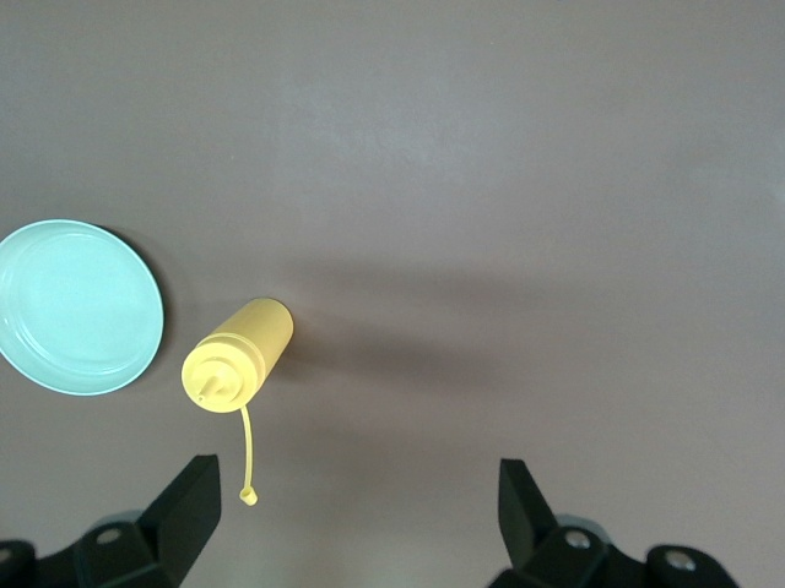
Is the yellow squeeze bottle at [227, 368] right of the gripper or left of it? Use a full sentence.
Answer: To bring the tool in line with the yellow squeeze bottle at [227, 368], nudge it left.
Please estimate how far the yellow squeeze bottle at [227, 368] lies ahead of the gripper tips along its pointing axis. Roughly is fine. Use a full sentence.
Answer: Along the gripper's pointing direction, the yellow squeeze bottle at [227, 368] lies ahead of the fingertips by 8 in.
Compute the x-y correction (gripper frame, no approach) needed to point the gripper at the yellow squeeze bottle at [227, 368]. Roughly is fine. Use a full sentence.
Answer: The alignment correction needed for the yellow squeeze bottle at [227, 368] in gripper coordinates is 5 in left and 1 in down.
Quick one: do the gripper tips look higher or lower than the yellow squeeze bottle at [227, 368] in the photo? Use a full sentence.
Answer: The gripper tips are lower in the photo.
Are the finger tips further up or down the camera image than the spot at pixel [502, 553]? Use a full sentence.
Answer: The finger tips are further up in the camera image.
